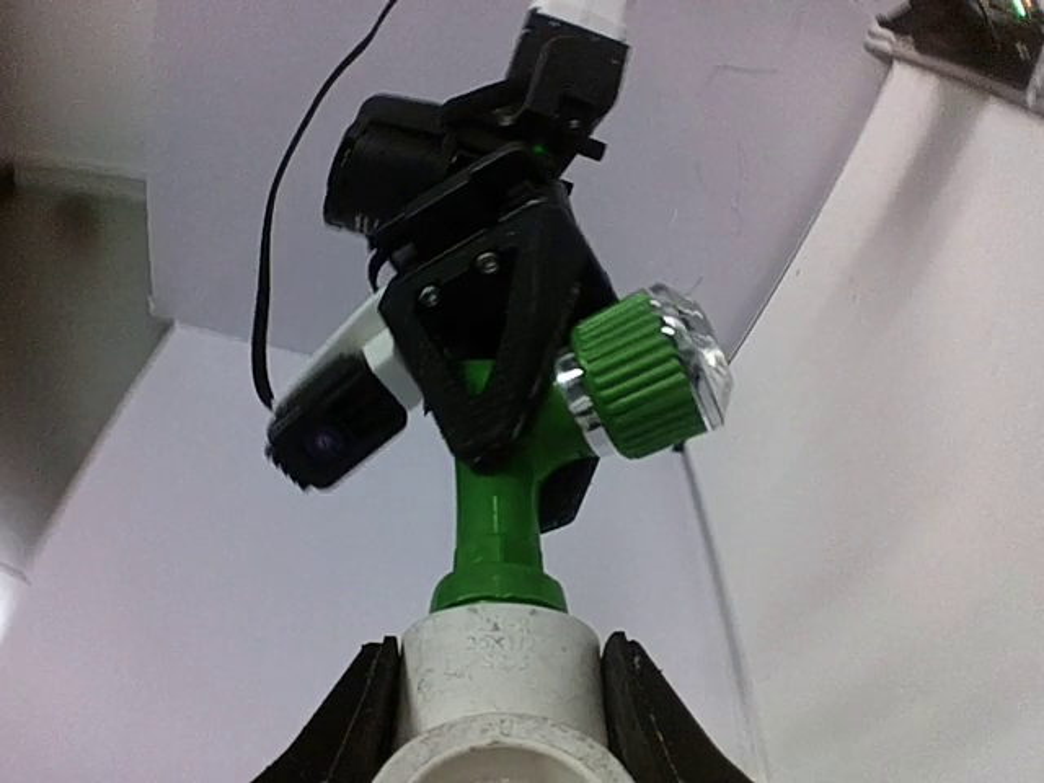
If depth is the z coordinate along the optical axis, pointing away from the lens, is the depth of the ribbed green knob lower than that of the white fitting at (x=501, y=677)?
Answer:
no
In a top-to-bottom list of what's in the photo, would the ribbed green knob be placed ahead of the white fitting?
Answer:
yes
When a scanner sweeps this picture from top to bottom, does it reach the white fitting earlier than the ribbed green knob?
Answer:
no
